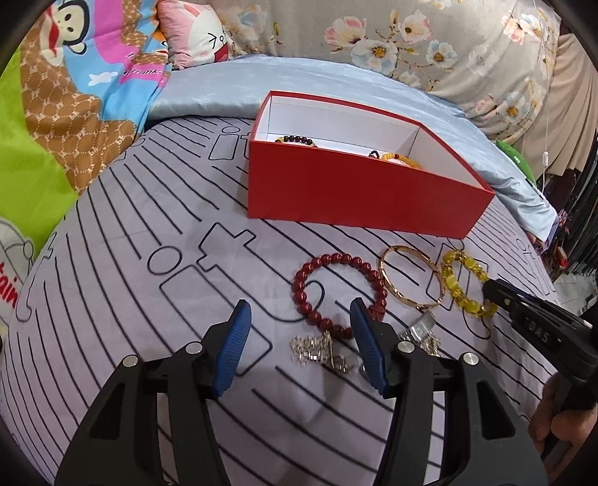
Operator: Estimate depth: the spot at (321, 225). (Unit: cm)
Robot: It's about 18 centimeters away.
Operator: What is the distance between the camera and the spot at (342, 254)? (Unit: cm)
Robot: Depth: 17 centimeters.
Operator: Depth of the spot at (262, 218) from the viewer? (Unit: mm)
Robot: Roughly 180 millimeters.
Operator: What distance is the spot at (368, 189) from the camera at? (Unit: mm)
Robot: I'd say 160 millimeters.
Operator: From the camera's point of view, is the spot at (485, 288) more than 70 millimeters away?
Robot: yes
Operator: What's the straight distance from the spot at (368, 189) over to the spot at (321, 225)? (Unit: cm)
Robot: Roughly 5 centimeters in a straight line.
